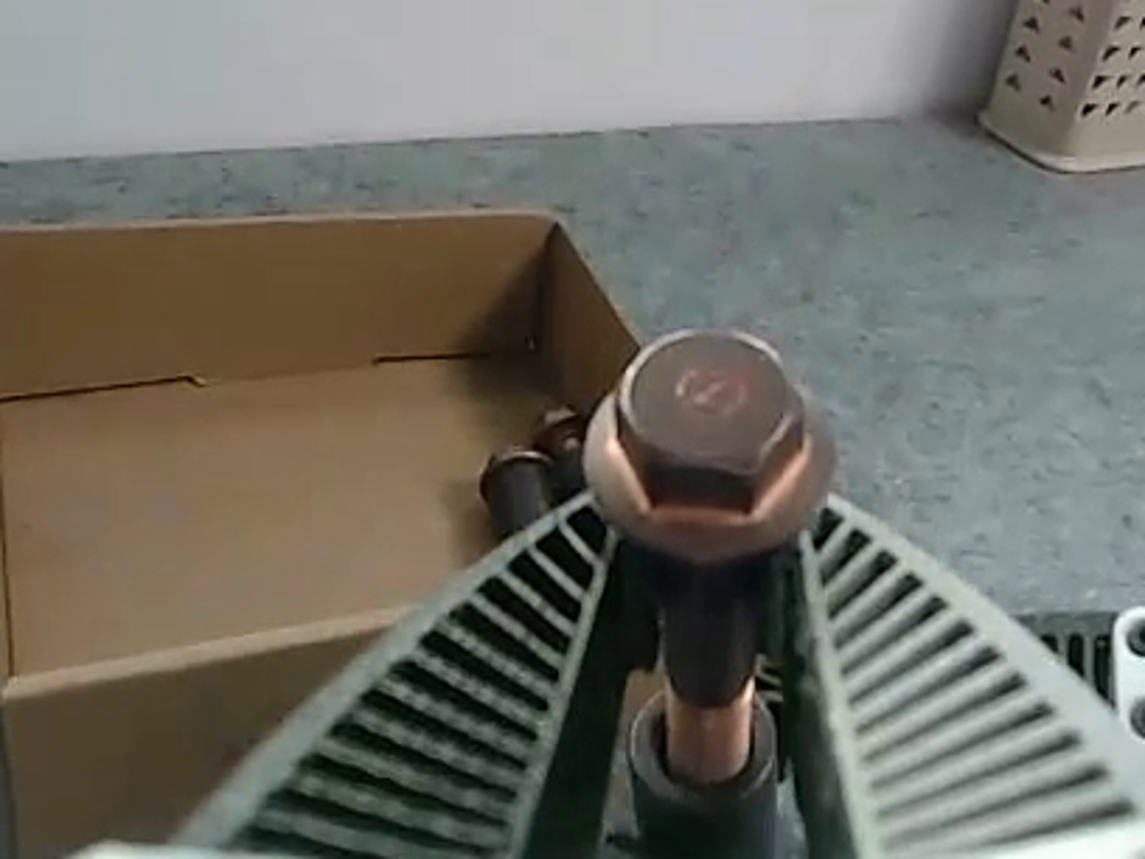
Operator: If this photo were flipped vertically, which side would the cardboard box seen at column 234, row 425 be on, right or left?
Robot: left
Operator: Is a small leftward camera yaw a good way to centre the cardboard box seen at column 234, row 425?
Robot: yes
